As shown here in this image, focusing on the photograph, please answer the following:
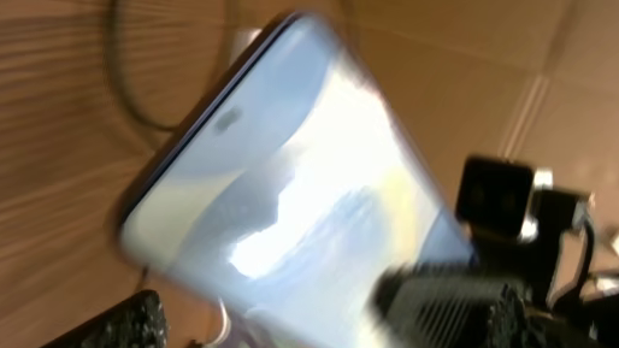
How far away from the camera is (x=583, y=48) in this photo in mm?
691

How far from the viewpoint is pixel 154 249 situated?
0.299ft

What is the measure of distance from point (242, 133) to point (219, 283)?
0.039m

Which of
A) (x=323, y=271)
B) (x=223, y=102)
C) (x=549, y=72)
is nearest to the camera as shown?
(x=223, y=102)

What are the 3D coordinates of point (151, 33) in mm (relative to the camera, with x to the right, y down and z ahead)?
(-130, -116, 328)

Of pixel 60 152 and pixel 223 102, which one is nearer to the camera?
pixel 223 102

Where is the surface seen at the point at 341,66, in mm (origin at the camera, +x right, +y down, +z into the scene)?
(9, -31, 112)

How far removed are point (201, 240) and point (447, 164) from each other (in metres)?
0.805

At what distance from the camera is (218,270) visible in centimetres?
10.2

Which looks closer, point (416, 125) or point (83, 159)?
point (83, 159)

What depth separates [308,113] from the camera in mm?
108

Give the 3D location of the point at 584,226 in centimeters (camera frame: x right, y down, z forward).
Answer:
(14.6, 2.8, 19.7)

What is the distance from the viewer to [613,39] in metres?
0.671

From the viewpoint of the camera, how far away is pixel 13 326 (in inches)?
11.48

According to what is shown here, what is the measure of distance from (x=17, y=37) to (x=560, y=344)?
285mm

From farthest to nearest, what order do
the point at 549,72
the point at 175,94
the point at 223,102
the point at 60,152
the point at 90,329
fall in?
the point at 549,72 > the point at 175,94 > the point at 60,152 > the point at 223,102 > the point at 90,329

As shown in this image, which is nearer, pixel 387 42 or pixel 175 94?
pixel 175 94

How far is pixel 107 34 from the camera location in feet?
0.936

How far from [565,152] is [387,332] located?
78.3 cm

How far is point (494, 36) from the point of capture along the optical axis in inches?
28.75

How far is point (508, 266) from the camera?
0.200 m

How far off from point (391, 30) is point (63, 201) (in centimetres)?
67.8

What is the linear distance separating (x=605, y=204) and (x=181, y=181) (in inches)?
36.57
